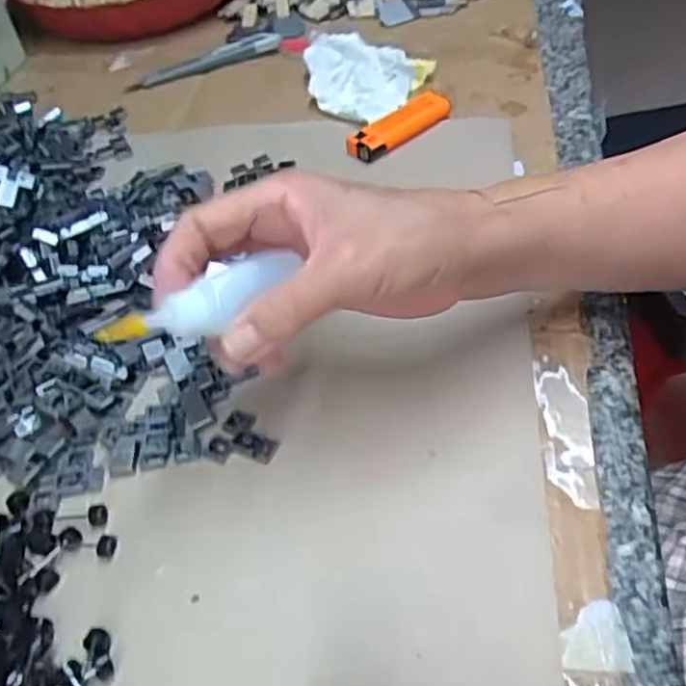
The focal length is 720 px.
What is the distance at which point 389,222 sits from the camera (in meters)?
0.28

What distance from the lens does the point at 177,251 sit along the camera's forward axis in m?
0.29

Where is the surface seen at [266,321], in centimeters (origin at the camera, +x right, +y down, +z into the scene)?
(-2.9, -0.9, 27.9)

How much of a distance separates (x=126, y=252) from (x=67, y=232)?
0.04m

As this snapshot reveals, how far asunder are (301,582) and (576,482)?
0.12 meters

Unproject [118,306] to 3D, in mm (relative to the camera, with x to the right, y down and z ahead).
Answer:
(-121, -20, 395)

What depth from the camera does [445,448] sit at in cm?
32.7

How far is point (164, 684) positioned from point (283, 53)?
1.612 ft

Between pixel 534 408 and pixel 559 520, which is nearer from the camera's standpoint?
pixel 559 520

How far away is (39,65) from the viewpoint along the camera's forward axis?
24.64 inches

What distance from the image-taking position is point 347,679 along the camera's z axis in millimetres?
267

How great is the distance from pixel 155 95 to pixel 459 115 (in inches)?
9.75

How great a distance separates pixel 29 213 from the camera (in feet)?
1.51

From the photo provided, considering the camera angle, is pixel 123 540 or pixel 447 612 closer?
pixel 447 612

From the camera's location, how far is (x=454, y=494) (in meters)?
0.31

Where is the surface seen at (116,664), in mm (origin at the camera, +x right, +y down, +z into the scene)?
(-83, 118, 277)

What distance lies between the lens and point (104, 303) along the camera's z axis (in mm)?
400

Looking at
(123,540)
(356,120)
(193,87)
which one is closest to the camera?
(123,540)

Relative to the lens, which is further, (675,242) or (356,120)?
(356,120)

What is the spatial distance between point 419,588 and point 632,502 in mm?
100

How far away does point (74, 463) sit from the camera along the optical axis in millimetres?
338

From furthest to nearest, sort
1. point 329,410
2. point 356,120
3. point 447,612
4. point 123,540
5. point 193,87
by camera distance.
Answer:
point 193,87 > point 356,120 > point 329,410 > point 123,540 > point 447,612

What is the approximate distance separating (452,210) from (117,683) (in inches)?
8.59
